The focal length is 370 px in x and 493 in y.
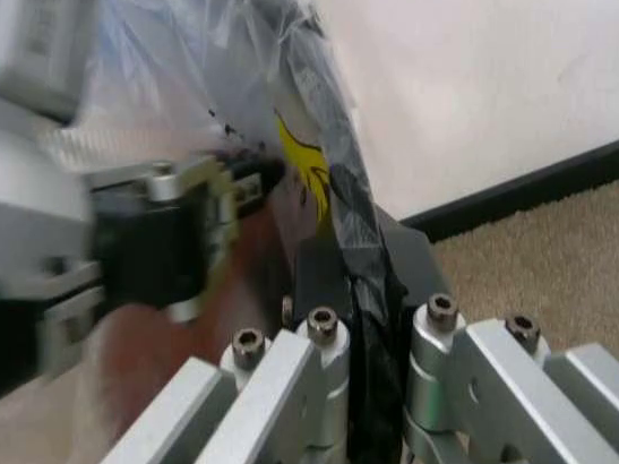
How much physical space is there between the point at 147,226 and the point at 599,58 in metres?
0.48

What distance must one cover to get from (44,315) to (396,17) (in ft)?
1.17

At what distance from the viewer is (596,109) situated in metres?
0.43

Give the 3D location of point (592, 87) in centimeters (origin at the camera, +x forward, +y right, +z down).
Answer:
(41.0, 32.4, -12.4)

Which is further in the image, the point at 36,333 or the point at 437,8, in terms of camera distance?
the point at 437,8

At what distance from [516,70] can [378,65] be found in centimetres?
15.4

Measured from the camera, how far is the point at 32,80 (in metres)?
0.10

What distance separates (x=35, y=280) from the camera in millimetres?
104

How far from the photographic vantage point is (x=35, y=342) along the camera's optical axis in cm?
10.7

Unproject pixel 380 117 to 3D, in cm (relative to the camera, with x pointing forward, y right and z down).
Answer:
(43.1, 8.4, -10.1)

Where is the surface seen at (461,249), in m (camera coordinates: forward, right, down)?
(0.527, 0.219, 0.019)

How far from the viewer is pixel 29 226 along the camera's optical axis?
0.335 ft

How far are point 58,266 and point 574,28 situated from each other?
1.534 feet

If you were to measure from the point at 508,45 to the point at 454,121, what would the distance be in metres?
0.08

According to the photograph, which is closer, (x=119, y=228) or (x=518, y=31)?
(x=119, y=228)

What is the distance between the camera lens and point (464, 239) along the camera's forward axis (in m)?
0.53

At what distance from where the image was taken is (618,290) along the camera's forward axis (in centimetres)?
42.3

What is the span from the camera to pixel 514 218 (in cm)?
51.5

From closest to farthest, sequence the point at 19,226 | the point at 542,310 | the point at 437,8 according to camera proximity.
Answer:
the point at 19,226 → the point at 437,8 → the point at 542,310

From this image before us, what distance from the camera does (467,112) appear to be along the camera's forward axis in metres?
0.43

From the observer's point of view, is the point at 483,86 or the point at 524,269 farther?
the point at 524,269

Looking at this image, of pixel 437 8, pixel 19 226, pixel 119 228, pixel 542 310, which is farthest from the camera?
pixel 542 310

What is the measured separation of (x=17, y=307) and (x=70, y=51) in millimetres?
60
